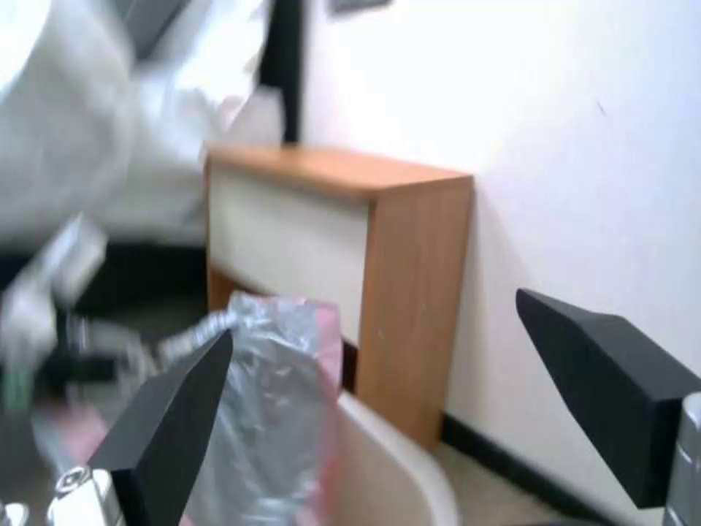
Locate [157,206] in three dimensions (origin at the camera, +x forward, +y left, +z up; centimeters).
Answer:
(66.8, 36.7, 8.6)

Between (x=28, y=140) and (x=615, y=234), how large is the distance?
859 millimetres

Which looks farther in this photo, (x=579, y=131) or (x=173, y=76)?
(x=173, y=76)

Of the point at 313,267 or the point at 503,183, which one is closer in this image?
the point at 313,267

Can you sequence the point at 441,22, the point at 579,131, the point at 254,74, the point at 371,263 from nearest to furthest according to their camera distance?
1. the point at 371,263
2. the point at 579,131
3. the point at 441,22
4. the point at 254,74

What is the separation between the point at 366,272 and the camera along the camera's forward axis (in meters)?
0.464

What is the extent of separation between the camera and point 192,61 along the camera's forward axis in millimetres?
761

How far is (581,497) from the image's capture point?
0.630m

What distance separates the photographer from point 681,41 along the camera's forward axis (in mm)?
475

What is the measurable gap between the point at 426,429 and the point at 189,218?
22.72 inches

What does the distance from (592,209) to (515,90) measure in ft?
0.643

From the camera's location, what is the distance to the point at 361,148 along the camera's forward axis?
835 mm

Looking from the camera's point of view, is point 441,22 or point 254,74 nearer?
point 441,22

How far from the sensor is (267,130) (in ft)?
2.821

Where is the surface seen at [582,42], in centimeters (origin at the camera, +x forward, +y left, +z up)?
(54.3, -35.8, 26.1)

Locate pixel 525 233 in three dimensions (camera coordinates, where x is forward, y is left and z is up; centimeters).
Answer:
(63.4, -31.2, 4.5)

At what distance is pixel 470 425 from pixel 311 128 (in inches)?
25.87

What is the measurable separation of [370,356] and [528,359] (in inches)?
13.51

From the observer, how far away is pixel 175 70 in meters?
0.754

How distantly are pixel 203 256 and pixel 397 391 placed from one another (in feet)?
1.517

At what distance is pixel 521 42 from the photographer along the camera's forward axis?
1.958 feet

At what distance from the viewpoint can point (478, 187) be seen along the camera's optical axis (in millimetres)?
676

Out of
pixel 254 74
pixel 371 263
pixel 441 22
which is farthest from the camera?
pixel 254 74
